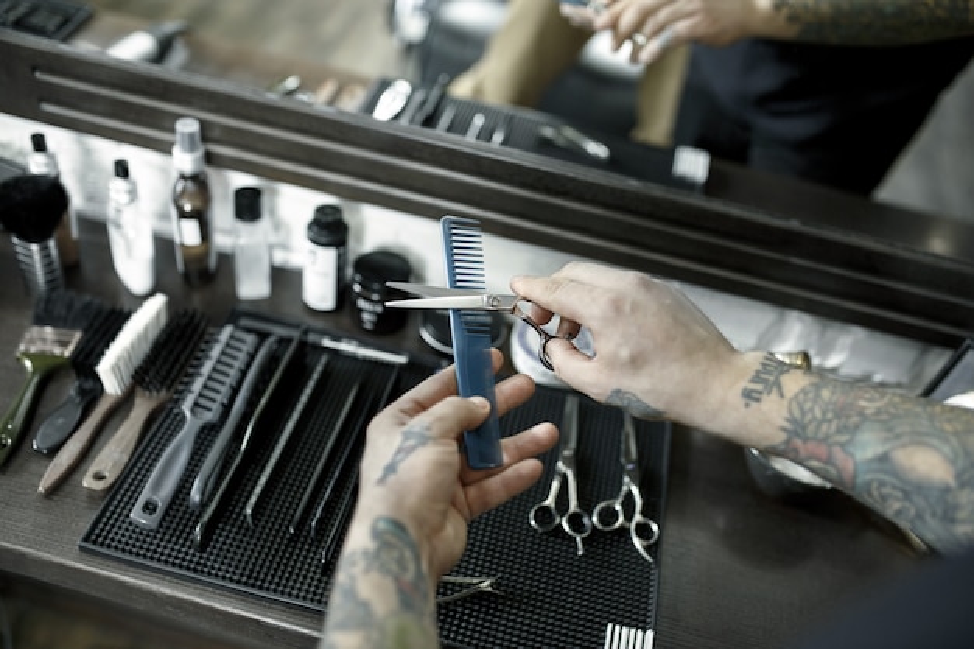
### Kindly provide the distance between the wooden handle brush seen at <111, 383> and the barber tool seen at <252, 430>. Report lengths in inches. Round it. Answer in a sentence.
The distance is about 5 inches.

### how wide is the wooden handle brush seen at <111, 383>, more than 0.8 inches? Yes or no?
Yes

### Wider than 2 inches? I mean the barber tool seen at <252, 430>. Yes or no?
No

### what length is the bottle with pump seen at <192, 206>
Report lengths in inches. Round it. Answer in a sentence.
My estimate is 6 inches.

